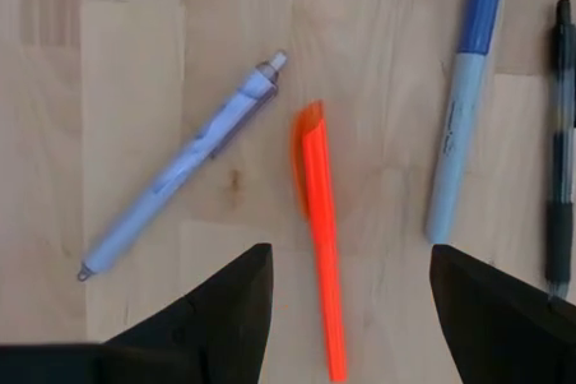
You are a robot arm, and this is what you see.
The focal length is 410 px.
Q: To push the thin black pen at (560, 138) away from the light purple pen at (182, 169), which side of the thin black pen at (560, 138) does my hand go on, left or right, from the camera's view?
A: left
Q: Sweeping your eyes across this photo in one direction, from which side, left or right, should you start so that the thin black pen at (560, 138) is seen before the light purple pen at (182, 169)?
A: right
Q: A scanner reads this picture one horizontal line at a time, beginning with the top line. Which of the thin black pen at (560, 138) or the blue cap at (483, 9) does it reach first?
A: the blue cap
